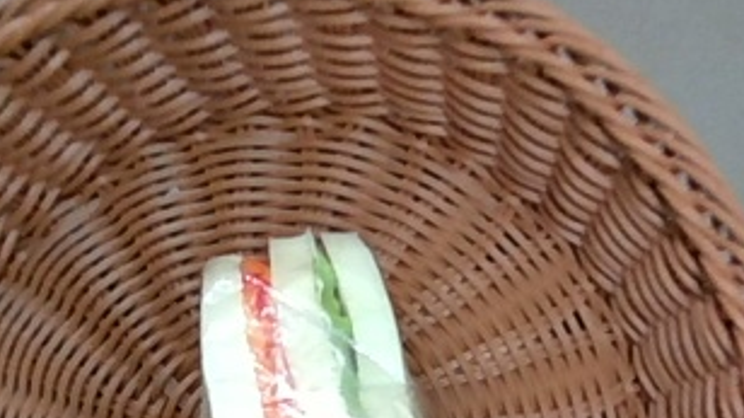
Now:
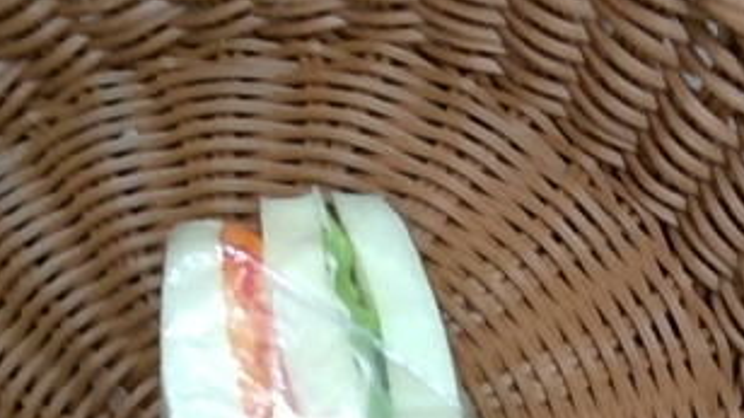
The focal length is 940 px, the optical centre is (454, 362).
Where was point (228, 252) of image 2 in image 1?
[246, 279]
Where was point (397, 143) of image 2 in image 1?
[370, 192]
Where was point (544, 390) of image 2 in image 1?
[482, 371]
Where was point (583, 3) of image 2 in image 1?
[496, 90]
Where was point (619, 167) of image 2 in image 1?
[537, 203]
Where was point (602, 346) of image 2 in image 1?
[525, 338]
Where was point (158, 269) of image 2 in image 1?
[197, 291]
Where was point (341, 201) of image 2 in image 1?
[327, 239]
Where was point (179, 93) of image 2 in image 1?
[209, 159]
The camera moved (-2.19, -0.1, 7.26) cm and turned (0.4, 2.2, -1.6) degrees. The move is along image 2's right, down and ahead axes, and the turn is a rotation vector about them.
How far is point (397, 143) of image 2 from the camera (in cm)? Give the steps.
Same point in image 1: (370, 192)
Lens distortion: small
With the camera's turn undone = (370, 192) rotated by (-0.4, -2.2, 1.6) degrees = (338, 195)
Shift in x = 338 - 397 = -59 px
Pixels from centre = 338 - 454 = -116 px
Depth = (focal length * move right - pixels from centre * move ahead) / shift = (940 * (-2.19) - (-116) * 7.26) / (-59) = (-2058.6 - (-842.16)) / (-59) = -1216.44 / (-59) = 20.6 cm
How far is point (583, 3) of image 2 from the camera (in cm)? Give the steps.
Same point in image 1: (496, 90)
Lens distortion: small
With the camera's turn undone = (496, 90) rotated by (-0.4, -2.2, 1.6) degrees = (467, 98)
Shift in x = 467 - 583 = -116 px
Pixels from centre = 467 - 454 = 13 px
Depth = (focal length * move right - pixels from centre * move ahead) / shift = (940 * (-2.19) - 13 * 7.26) / (-116) = (-2058.6 - 94.38) / (-116) = -2152.98 / (-116) = 18.6 cm
